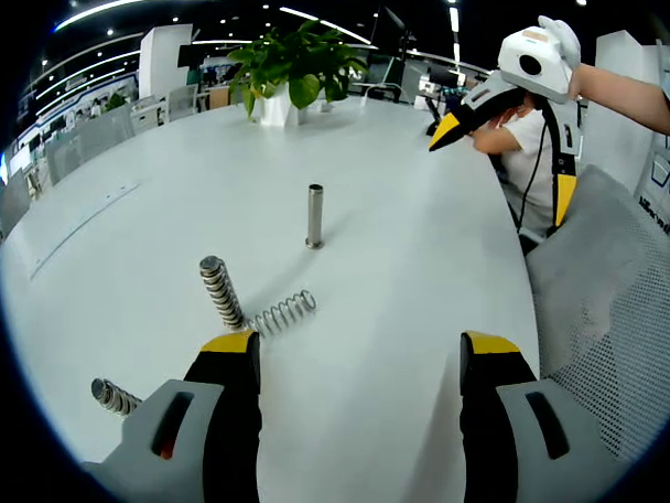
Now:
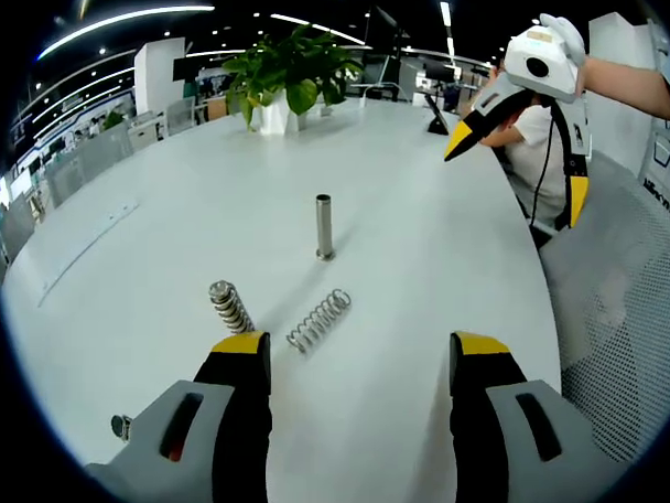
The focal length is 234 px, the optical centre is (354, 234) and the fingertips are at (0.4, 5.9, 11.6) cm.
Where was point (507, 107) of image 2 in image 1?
[498, 104]
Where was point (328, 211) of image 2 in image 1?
[320, 200]
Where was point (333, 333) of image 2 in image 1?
[319, 324]
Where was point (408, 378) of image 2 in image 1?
[401, 377]
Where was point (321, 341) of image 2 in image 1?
[307, 330]
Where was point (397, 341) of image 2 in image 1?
[381, 335]
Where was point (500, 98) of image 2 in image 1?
[492, 94]
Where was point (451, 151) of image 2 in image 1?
[436, 141]
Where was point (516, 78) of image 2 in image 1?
[509, 76]
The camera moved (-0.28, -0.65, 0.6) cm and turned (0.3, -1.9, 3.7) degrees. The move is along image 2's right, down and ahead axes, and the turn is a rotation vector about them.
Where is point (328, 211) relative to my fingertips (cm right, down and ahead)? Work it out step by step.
Same point in image 1: (320, 200)
Lens distortion: small
With the camera's turn undone = (320, 200) rotated by (-0.3, 1.9, -3.7) degrees = (326, 203)
Disparity in y = 203 - 211 = -8 px, too small to triangulate
Depth ~ 17.6 cm
Right of the camera = (x - centre x) * depth / focal length = (328 - 354) * 17.6 / 234 = -2.0 cm
Down from the camera = (y - centre y) * depth / focal length = (211 - 234) * 17.6 / 234 = -1.7 cm
Offset = (right, down, depth) - fingertips = (-2.0, -1.7, 17.6) - (0.4, 5.9, 11.6) = (-2.4, -7.6, 6.0) cm
Between the fingers? no
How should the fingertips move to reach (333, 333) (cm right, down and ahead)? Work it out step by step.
Same point in image 1: (319, 324)
Lens distortion: too large to triangulate
Depth ~ 14.6 cm
Right of the camera ~ -1.4 cm
Down from the camera ~ 6.6 cm
Offset = (right, down, depth) - fingertips = (-1.4, 6.6, 14.6) - (0.4, 5.9, 11.6) = (-1.8, 0.7, 3.0) cm
Between the fingers? no
